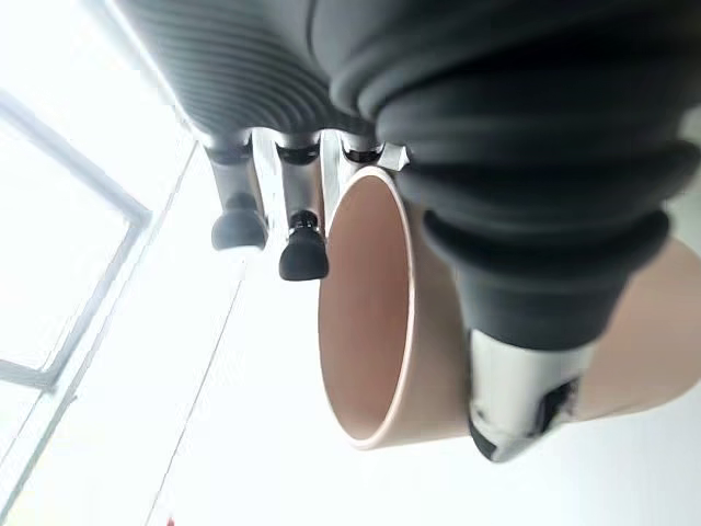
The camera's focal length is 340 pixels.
1. From this vantage point, how far off is the spot at pixel (404,439)?
The camera is 0.118 meters from the spot at pixel (404,439).
2. Please determine how far apart the spot at pixel (494,321) and the spot at pixel (595,313) are.
I get 0.017 meters.
3. What distance is the spot at pixel (595,313) from the camera at?
Roughly 0.061 meters.
